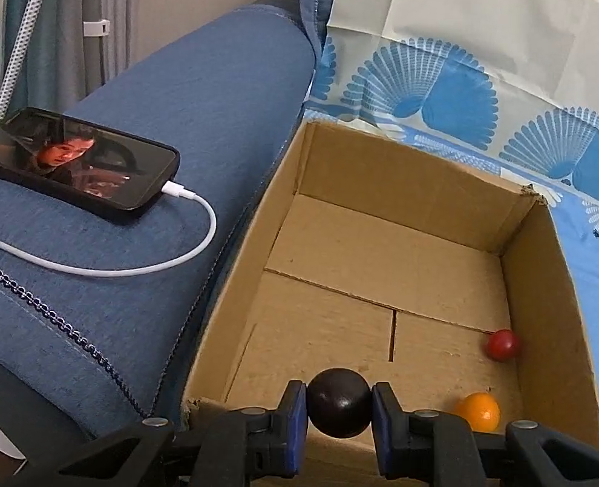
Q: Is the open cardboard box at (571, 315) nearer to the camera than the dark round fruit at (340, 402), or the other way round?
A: That would be the dark round fruit.
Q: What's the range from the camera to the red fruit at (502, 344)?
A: Looks like 392 mm.
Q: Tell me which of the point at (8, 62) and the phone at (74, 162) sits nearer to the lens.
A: That would be the phone at (74, 162).
